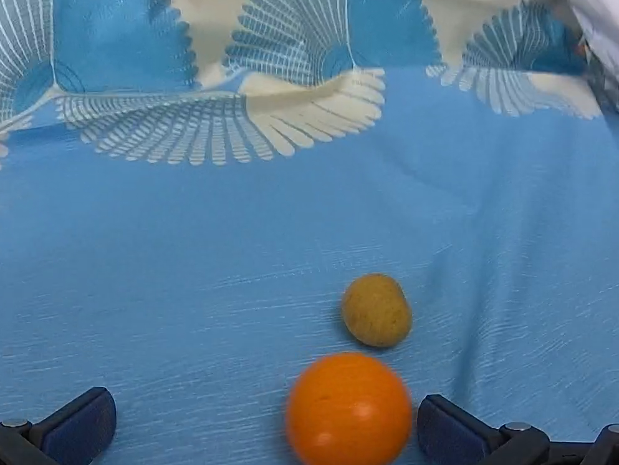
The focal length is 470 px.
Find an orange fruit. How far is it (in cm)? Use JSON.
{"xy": [350, 405], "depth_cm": 11.9}
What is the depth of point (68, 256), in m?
0.211
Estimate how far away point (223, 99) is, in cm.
33.6
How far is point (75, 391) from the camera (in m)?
0.151
